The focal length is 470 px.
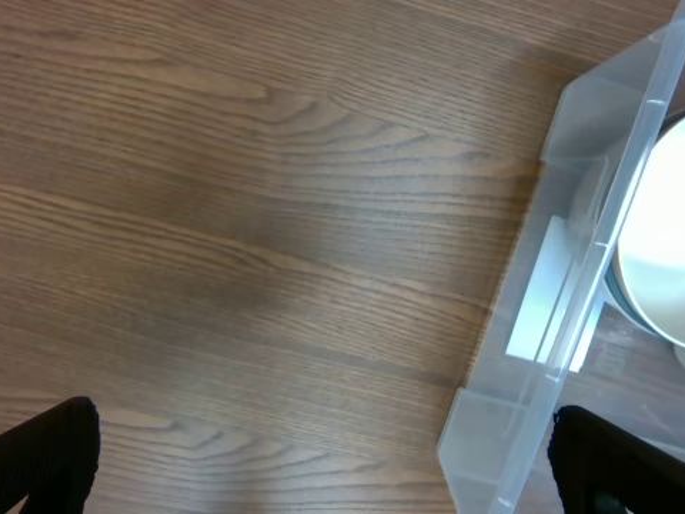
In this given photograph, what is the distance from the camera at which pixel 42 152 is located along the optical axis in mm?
349

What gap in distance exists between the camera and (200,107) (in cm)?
35.6

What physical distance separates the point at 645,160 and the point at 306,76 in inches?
9.35

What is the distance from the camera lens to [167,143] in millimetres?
357

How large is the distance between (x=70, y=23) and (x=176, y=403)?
30.9 centimetres

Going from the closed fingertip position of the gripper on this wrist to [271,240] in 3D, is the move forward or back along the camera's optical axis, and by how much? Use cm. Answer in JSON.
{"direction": "forward", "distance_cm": 28.0}

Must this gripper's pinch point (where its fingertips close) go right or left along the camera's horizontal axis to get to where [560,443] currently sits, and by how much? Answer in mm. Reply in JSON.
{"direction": "right", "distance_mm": 47}

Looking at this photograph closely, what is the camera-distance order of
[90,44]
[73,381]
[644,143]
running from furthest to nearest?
[73,381] > [90,44] > [644,143]

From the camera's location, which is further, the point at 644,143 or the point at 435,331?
the point at 435,331

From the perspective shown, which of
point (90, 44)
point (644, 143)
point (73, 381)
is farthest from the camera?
point (73, 381)

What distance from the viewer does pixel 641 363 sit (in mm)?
420

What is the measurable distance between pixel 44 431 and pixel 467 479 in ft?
1.133

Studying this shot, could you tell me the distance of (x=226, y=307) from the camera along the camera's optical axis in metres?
0.379

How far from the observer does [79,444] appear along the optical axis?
3.39 inches

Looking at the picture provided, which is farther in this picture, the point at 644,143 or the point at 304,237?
the point at 304,237

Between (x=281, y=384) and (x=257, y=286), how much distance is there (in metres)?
0.087

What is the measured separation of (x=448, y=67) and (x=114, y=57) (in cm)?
25.8

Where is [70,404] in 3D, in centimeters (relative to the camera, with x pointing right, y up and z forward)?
(-5.2, -2.8, 8.6)

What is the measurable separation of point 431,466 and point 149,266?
301 millimetres

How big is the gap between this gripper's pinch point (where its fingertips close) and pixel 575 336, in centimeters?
21.7

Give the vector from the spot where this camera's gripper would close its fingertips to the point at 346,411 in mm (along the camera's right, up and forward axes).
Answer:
(6, -100, 306)

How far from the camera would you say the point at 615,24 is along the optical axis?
1.241 feet

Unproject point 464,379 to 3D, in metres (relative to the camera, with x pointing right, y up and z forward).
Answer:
(0.106, -0.107, 0.408)

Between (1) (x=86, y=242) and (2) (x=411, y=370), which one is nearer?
(1) (x=86, y=242)

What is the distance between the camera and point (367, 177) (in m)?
0.376

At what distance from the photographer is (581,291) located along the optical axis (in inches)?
10.39

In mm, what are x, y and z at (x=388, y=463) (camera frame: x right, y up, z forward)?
(41, -183, 411)
